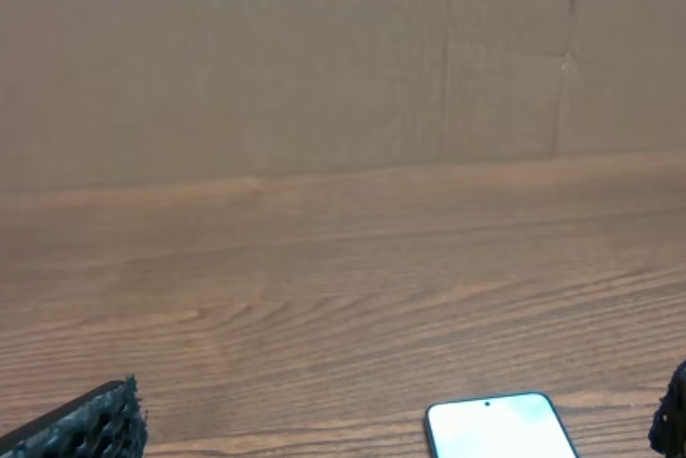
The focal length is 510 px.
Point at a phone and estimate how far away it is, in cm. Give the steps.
Position in the image: (505, 457)
Endpoints: (433, 452), (575, 452)
Size in pixels = 575 - 433 = 142 px
Physical size ~ 7.5 cm
Depth = focal length * physical size / size in pixels = 510 * 7.5 / 142 = 26.9 cm
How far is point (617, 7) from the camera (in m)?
0.58
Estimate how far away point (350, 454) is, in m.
0.28
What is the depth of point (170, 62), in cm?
53.7
